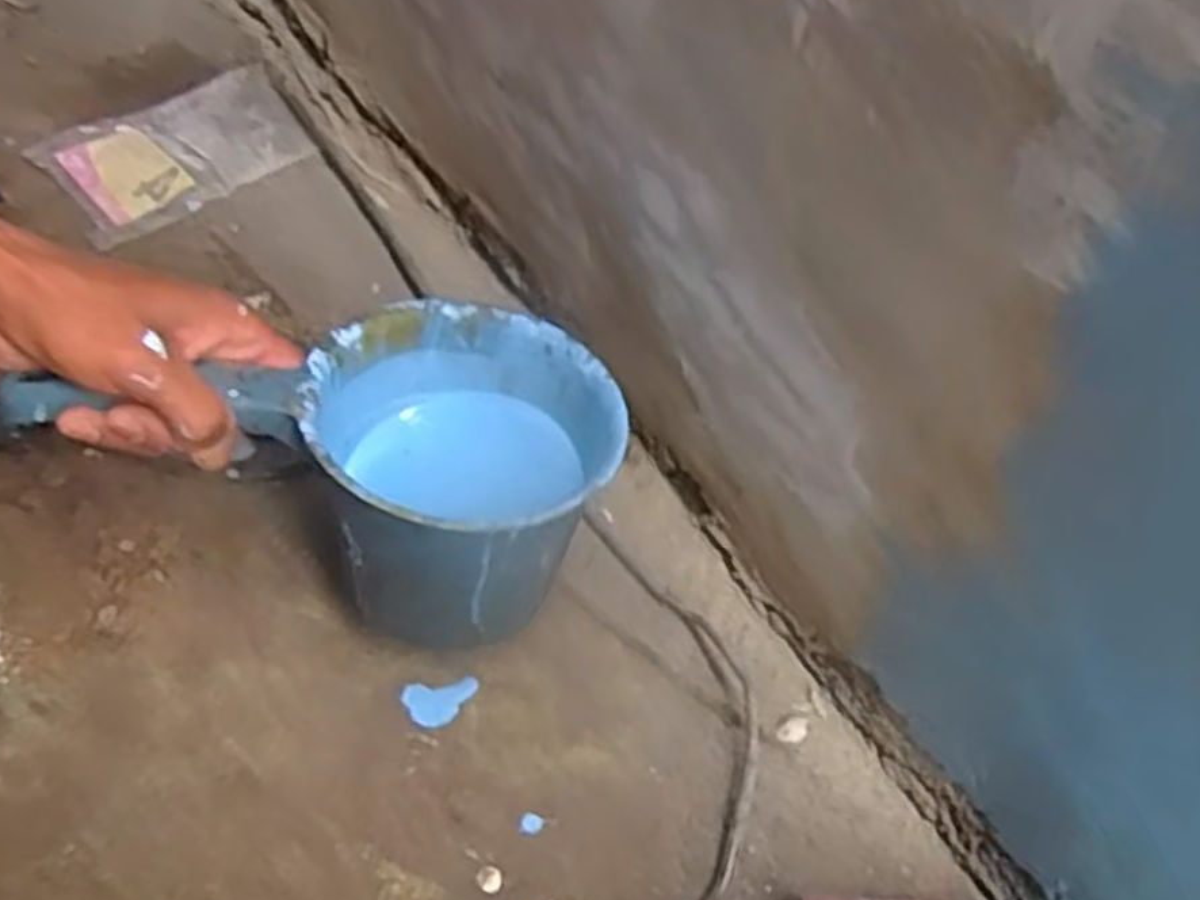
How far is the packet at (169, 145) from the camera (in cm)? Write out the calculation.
Edge pixels: (72, 198), (283, 99)
Real size ≈ 16.1 cm
Size in the image = sqrt((283 - 72)^2 + (198 - 99)^2) = 233 px
Focal length ≈ 1070 px
Depth = focal length * real size / size in the image = 1070 * 16.1 / 233 = 73.9 cm
